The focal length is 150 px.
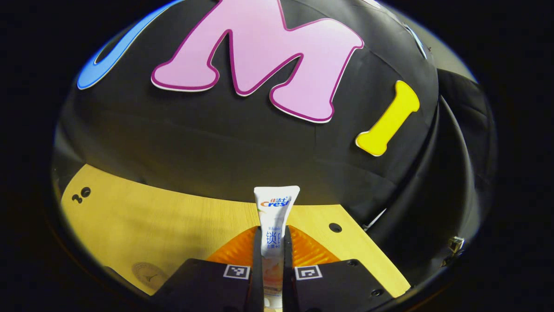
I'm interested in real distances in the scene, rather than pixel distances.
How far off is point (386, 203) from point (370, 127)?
503mm

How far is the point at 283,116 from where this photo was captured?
0.29 m

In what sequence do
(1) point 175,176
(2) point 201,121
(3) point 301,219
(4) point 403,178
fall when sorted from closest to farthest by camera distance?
(2) point 201,121
(1) point 175,176
(3) point 301,219
(4) point 403,178

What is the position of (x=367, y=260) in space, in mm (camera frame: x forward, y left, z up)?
(297, -295, -377)

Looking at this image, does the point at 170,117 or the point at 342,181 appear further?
the point at 342,181

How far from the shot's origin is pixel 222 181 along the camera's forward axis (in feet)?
1.19

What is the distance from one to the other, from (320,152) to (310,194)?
17.8 cm

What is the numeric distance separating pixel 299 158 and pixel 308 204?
0.24 m

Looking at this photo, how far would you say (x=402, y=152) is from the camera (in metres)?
0.45

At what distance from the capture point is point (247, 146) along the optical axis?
0.31 metres

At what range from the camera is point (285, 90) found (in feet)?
0.86

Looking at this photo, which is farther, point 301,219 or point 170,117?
point 301,219

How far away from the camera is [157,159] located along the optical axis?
0.28 meters

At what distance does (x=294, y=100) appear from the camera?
27.9 centimetres

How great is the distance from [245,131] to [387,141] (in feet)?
1.50

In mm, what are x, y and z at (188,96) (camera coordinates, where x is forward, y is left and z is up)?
(222, 163, 127)

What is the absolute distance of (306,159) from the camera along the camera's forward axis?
1.218 ft

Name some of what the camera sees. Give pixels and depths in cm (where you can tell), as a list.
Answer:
- toothpaste [274,233]: 11.9 cm
- coaster [146,273]
- wooden desktop [163,218]: 26.2 cm
